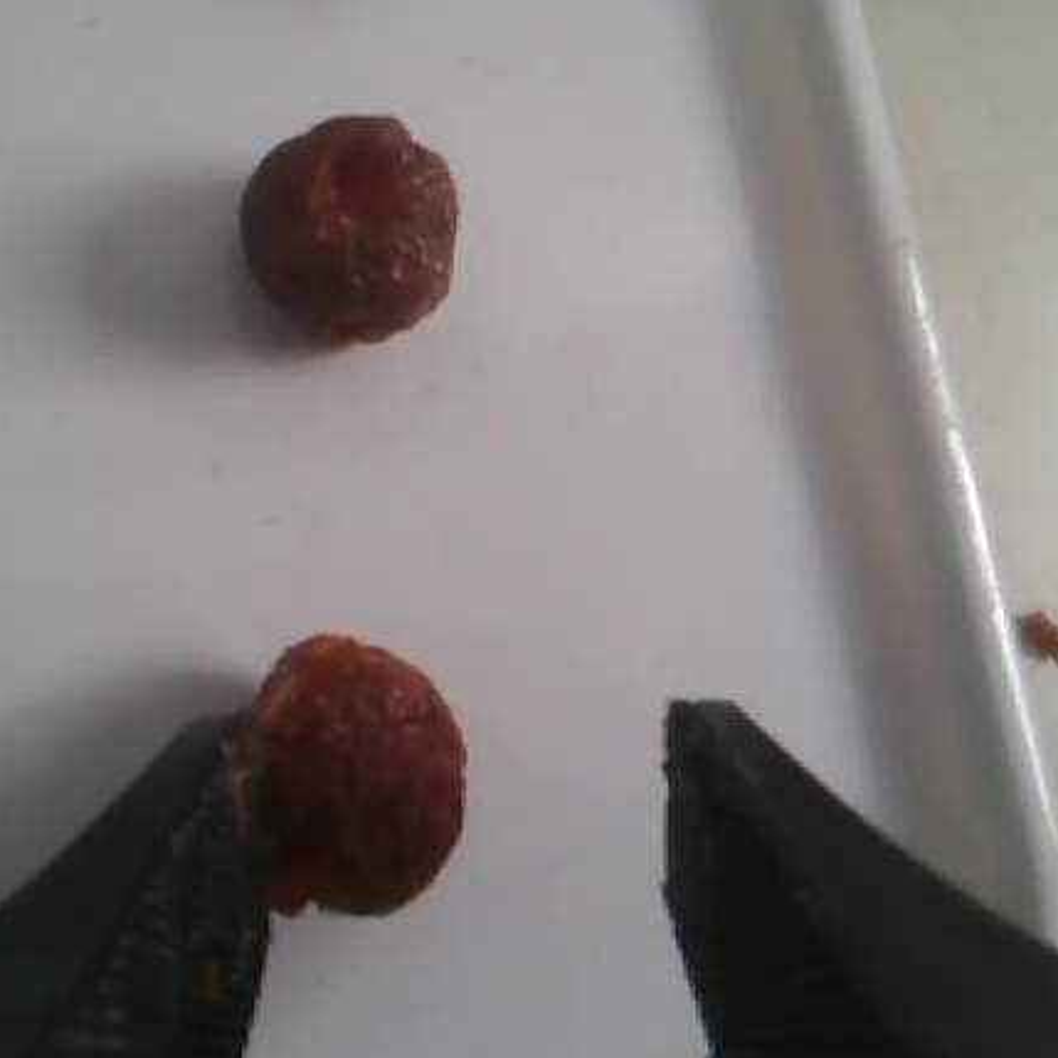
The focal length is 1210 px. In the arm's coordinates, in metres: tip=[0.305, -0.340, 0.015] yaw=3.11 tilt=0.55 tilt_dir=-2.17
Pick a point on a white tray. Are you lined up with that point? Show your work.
White tray: pixel (13, 494)
Going straight down, the gripper lands at: (446, 789)
Offset right in the image ≈ -0.043 m
Offset up in the image ≈ 0.031 m
Image right, in the arm's axes = (cos(yaw), sin(yaw)) = (cos(3.11), sin(3.11)) = (-1.000, 0.032)
Image up, in the arm's axes = (-sin(yaw), cos(yaw)) = (-0.032, -1.000)
Move = offset right * image right + offset up * image up = -0.043 * (-1.000, 0.032) + 0.031 * (-0.032, -1.000) = (0.042, -0.032) m
New position = tip + move = (0.305, -0.340) + (0.042, -0.032) = (0.347, -0.372) m
Length of the move = sqrt(0.042^2 + (-0.032)^2) = 0.053 m
Lined up (within 0.02 m)? 0.053 >= 0.02, so no
